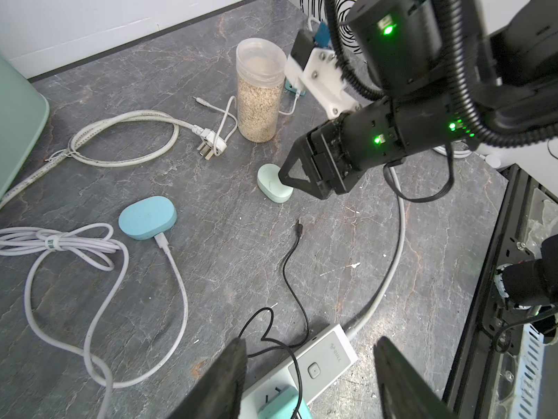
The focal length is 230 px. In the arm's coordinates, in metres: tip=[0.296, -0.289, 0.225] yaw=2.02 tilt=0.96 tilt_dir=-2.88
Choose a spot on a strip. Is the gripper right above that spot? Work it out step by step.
Strip: at (324, 359)
Spot straight below the gripper: (262, 338)
Offset right in the picture ≈ 0.070 m
Offset up in the picture ≈ -0.019 m
Picture right, in the arm's axes = (cos(yaw), sin(yaw)) = (cos(2.02), sin(2.02)) = (-0.434, 0.901)
Picture up, in the arm's axes = (-sin(yaw), cos(yaw)) = (-0.901, -0.434)
Move = offset right × picture right + offset up × picture up = 0.070 × (-0.434, 0.901) + (-0.019) × (-0.901, -0.434) = (-0.013, 0.071) m
Target = tip + move = (0.296, -0.289) + (-0.013, 0.071) = (0.283, -0.218) m
Distance to move = √((-0.013)² + 0.071²) = 0.072 m
Lined up (within 0.02 m)? 0.072 ≥ 0.02, so no
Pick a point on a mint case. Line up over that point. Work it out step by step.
Mint case: at (272, 187)
Spot straight below the gripper: (262, 338)
Offset right in the picture ≈ -0.003 m
Offset up in the picture ≈ 0.191 m
Picture right, in the arm's axes = (cos(yaw), sin(yaw)) = (cos(2.02), sin(2.02)) = (-0.434, 0.901)
Picture up, in the arm's axes = (-sin(yaw), cos(yaw)) = (-0.901, -0.434)
Move = offset right × picture right + offset up × picture up = -0.003 × (-0.434, 0.901) + 0.191 × (-0.901, -0.434) = (-0.171, -0.086) m
Target = tip + move = (0.296, -0.289) + (-0.171, -0.086) = (0.125, -0.375) m
Distance to move = √((-0.171)² + (-0.086)²) = 0.191 m
Lined up before the move (within 0.02 m)? 0.191 ≥ 0.02, so no
